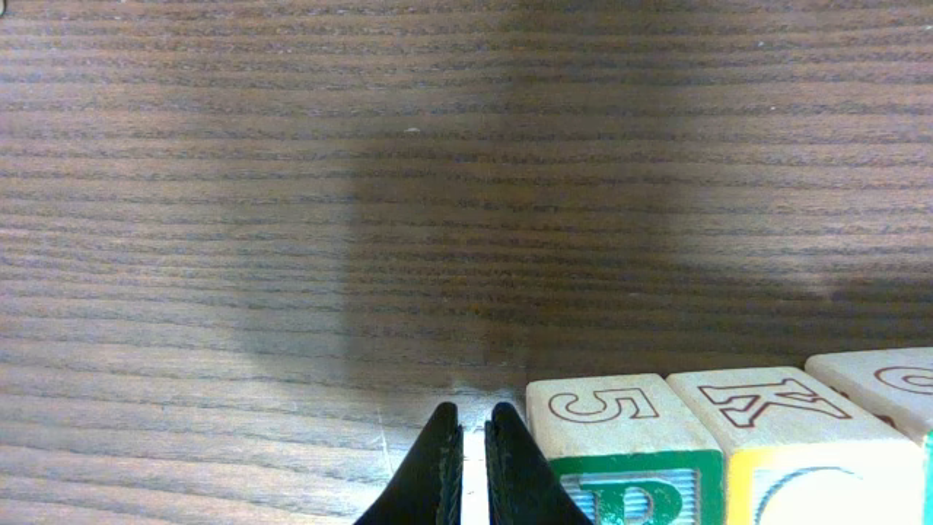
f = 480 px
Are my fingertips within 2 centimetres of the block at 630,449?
nope
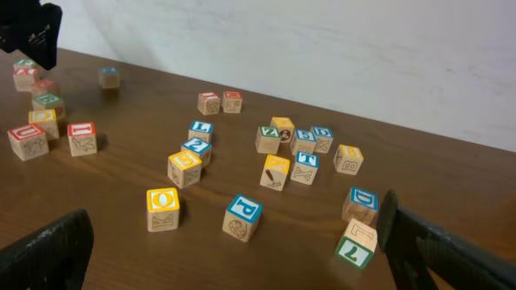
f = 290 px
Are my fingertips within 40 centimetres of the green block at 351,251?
yep
